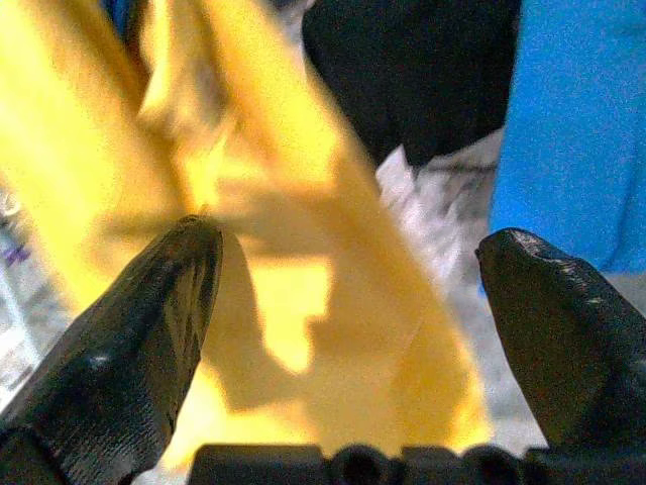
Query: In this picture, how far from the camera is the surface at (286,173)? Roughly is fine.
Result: In this image, the depth of the surface at (286,173) is roughly 11 cm.
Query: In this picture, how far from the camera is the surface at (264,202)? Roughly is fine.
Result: In this image, the depth of the surface at (264,202) is roughly 11 cm.
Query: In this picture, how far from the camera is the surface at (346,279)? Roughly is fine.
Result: In this image, the depth of the surface at (346,279) is roughly 11 cm.
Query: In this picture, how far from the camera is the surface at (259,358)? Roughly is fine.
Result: In this image, the depth of the surface at (259,358) is roughly 12 cm.
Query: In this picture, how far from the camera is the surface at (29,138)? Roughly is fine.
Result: In this image, the depth of the surface at (29,138) is roughly 9 cm.
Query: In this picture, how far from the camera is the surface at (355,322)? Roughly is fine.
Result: In this image, the depth of the surface at (355,322) is roughly 11 cm.
